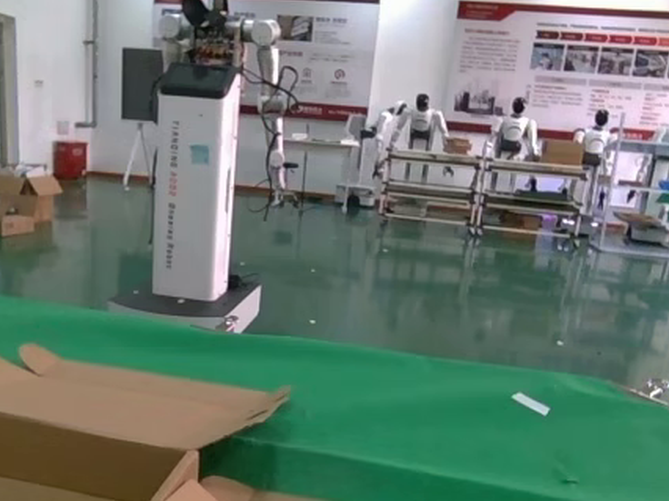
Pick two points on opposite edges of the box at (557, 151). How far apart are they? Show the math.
Actual span: about 33.4 cm
Opposite edges: (543, 150), (581, 154)
Span in pixels = sqrt((581 - 543)^2 + (154 - 150)^2) = 38 px
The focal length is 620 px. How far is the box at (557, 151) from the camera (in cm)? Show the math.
Distance from the camera = focal length * actual span / span in pixels = 620 * 33.4 / 38 = 544.9 cm
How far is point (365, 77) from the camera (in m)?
6.382
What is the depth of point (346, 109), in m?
6.501
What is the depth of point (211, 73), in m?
2.506
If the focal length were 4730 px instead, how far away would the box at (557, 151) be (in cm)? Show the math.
Distance from the camera = focal length * actual span / span in pixels = 4730 * 33.4 / 38 = 4157.4 cm
